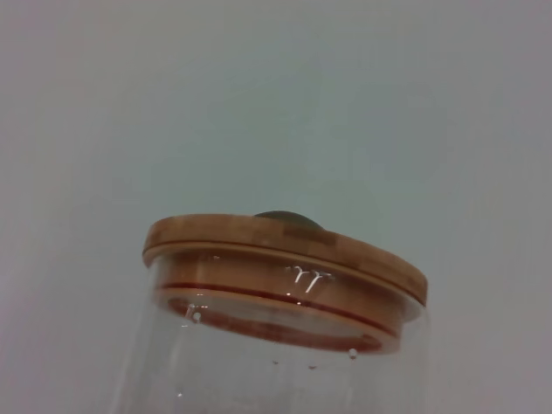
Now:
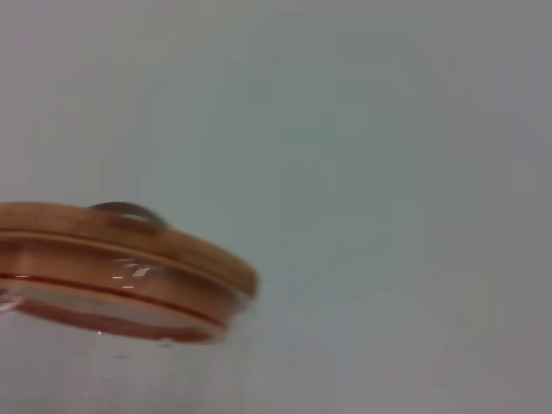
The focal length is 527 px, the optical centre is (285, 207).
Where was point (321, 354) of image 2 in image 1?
[483, 363]
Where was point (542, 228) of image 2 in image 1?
out of view
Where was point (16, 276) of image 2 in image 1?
[198, 286]
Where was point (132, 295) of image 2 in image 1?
[312, 305]
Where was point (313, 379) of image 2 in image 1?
[475, 389]
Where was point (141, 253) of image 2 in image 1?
[321, 262]
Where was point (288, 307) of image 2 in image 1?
[442, 313]
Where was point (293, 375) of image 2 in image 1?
[452, 384]
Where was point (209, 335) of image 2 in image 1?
[381, 344]
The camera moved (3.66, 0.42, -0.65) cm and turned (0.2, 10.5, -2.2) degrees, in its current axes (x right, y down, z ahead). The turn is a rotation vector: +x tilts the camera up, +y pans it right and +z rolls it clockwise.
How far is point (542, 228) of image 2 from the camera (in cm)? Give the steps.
Match in image 1: out of view, so can't triangulate
Depth by eye ≈ 39.7 cm
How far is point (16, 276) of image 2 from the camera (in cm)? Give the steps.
Match in image 1: (198, 286)
Lens distortion: small
With the camera's turn undone = (198, 286) rotated by (-0.2, -10.5, 2.2) degrees = (91, 286)
Disparity in x = 91 - 16 = 75 px
Pixels from centre = 91 - 285 = -194 px
Depth = (focal length · move right - pixels from centre · move ahead) / disparity = (527 · 3.66 - (-194) · (-0.65)) / 75 = (1928.82 - 126.1) / 75 = 1802.72 / 75 = 24.0 cm
